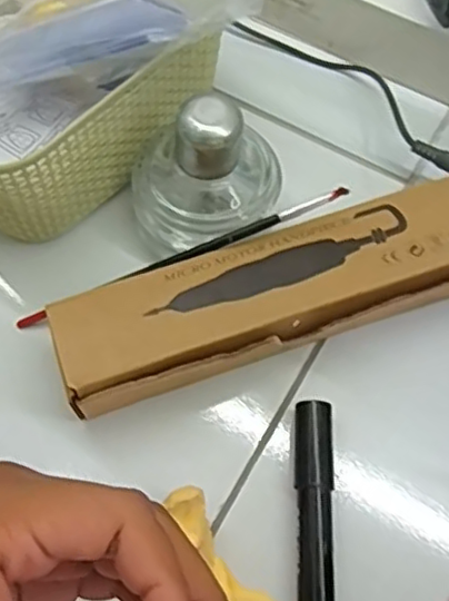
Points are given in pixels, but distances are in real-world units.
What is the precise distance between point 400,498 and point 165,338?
0.435 feet

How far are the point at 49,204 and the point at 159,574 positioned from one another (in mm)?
199

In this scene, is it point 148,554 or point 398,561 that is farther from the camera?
point 398,561

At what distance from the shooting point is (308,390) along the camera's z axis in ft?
1.118

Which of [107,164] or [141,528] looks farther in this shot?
[107,164]

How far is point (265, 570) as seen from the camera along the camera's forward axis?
301 millimetres

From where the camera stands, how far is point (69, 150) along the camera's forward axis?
1.005 feet

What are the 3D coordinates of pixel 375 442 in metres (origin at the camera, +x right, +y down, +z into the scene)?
(0.072, 0.068, 0.335)

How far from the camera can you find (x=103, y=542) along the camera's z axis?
18.4 centimetres

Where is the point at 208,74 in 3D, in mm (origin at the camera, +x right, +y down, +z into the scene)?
(-9, -121, 368)

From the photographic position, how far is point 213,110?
303 millimetres

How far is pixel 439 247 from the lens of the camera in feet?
1.079

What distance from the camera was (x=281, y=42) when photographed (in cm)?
42.2

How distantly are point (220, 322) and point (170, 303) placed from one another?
0.082ft

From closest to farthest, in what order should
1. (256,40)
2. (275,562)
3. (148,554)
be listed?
(148,554) → (275,562) → (256,40)

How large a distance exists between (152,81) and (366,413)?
0.189 m

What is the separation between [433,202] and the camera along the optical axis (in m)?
0.340

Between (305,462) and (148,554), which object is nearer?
(148,554)

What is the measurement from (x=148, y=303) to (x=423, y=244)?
132 mm

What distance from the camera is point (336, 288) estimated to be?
31.8cm

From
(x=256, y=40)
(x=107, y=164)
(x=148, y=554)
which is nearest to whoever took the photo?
(x=148, y=554)

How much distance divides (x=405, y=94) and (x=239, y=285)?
0.177m

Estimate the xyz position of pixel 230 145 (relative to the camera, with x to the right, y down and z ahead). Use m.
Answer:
(0.002, -0.069, 0.307)
